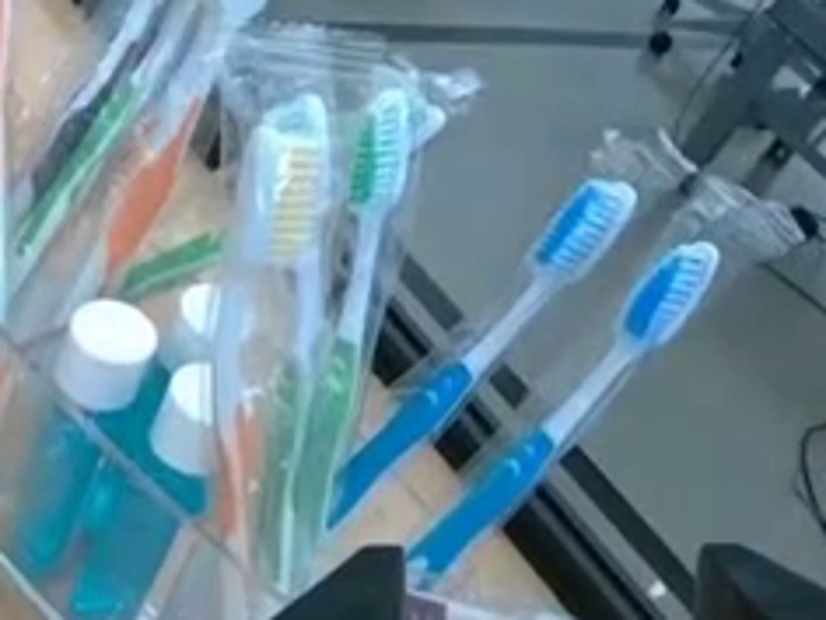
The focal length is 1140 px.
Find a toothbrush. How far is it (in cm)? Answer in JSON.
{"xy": [680, 281], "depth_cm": 27.3}
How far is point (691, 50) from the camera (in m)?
3.483
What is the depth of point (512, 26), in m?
3.031
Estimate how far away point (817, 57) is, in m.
2.543
